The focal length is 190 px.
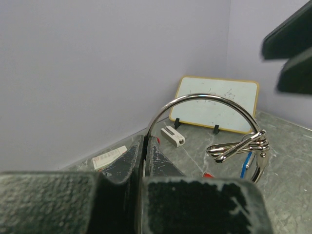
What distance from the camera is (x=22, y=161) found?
0.571 m

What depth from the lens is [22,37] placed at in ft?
1.507

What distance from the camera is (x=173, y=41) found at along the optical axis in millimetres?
705

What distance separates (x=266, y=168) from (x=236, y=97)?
27.6cm

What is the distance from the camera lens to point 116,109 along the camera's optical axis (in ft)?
2.259

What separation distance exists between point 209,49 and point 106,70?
1.497 feet

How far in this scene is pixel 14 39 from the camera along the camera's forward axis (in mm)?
453

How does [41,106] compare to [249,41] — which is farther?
[249,41]

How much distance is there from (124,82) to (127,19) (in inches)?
7.75

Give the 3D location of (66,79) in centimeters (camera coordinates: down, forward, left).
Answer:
(-11.4, 55.3, 25.9)

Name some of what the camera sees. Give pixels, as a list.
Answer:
- keyring (204,95)

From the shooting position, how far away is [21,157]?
56.5 centimetres

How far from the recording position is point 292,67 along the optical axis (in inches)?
3.02

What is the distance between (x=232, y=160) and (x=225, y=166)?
0.032 meters

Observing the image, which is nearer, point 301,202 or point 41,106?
point 301,202

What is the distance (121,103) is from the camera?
27.10 inches

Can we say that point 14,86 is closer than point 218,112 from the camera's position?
Yes

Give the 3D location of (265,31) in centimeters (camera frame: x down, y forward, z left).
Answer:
(-32.0, 69.9, -40.5)
